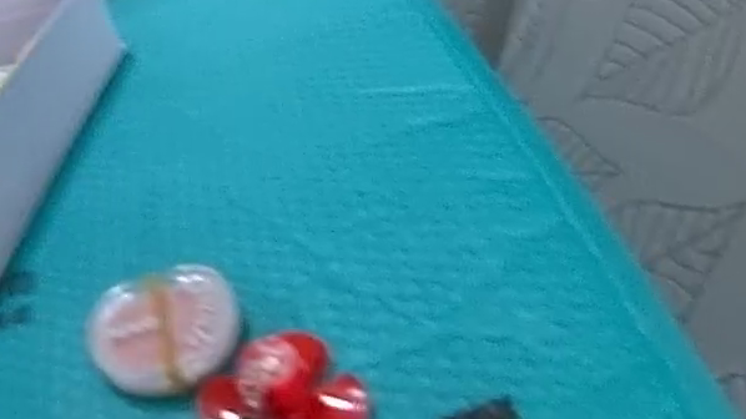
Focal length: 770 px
After a top-bottom mirror of this image, would the pink round compact sit in the right or left half?
A: left
B: right
Answer: A: left
Someone directly behind the camera, looking where it looks, wants to face the pink round compact. Should they turn right or left?
A: left
B: right
Answer: A: left
